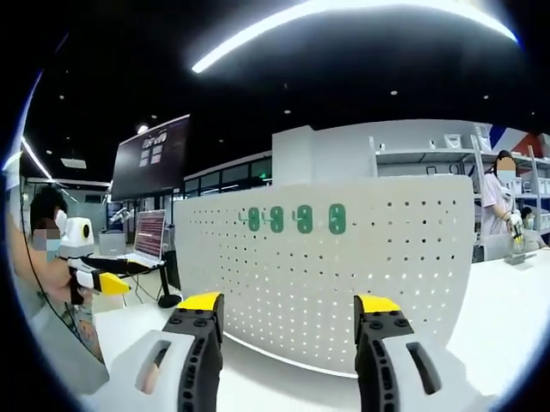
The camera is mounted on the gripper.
### Is point x=251, y=303 more than 47 cm from where the picture was taken?
no

### Between point x=412, y=223 and point x=417, y=168, which is at greater depth?
point x=417, y=168

### Work out how far point x=412, y=223 is from point x=251, y=303. Report lengths in centimeters. Roughly is fine.
approximately 33 cm

### Tell which is farther away: point x=165, y=158 or point x=296, y=206.
point x=165, y=158

### What's the depth to point x=256, y=265? Report lengths in centimeters. Roughly is fine.
approximately 33 cm

### How far into the scene is point x=325, y=155, counting from the camera? Report lengths in centimeters. Roughly is fine.
approximately 285 cm

